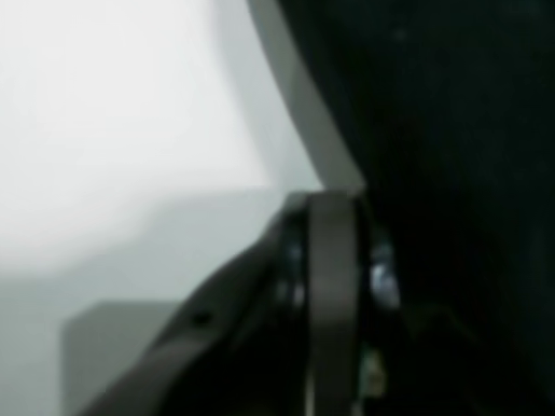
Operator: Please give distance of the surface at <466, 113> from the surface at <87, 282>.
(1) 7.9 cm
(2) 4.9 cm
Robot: 1
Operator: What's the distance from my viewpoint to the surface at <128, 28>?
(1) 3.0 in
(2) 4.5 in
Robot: 2
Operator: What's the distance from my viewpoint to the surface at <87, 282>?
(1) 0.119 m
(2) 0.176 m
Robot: 1
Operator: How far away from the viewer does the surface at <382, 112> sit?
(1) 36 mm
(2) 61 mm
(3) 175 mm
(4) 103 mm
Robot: 4
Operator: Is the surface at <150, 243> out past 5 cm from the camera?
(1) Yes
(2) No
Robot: 1
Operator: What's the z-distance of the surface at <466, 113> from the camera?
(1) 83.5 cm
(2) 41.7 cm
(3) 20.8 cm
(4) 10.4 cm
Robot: 4
